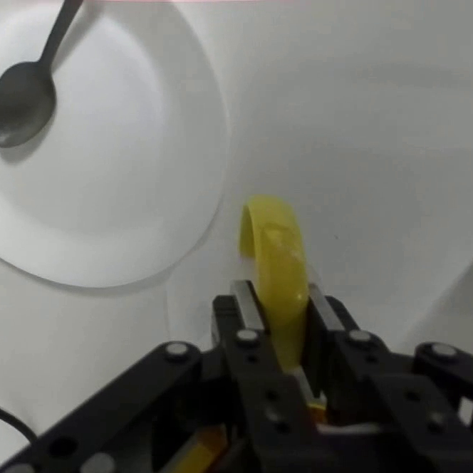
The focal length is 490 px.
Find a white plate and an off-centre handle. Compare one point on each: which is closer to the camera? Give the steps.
White plate: pixel (86, 204), depth ≈ 29.2 cm
Off-centre handle: pixel (58, 33), depth ≈ 23.5 cm
Comparison: 23.5 < 29.2
Answer: off-centre handle
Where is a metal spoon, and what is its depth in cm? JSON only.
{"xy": [23, 100], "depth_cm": 25.7}
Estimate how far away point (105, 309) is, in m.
0.336
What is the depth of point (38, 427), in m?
0.419
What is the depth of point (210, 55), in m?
0.239
